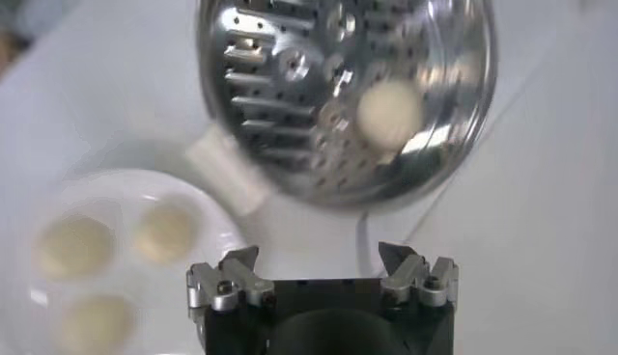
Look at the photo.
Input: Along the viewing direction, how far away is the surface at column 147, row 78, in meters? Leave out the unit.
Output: 0.434
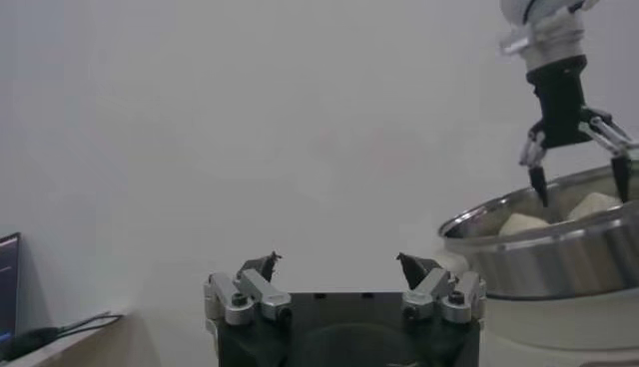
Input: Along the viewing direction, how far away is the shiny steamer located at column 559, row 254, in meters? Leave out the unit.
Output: 0.302
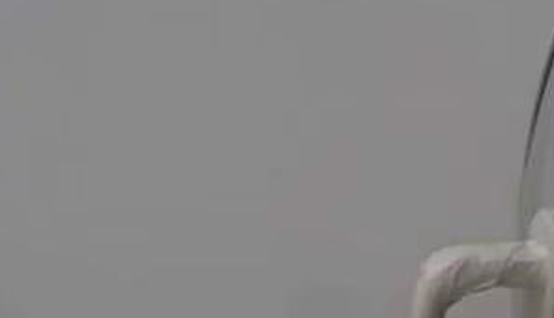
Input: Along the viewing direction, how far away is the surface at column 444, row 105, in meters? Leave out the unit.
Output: 0.457
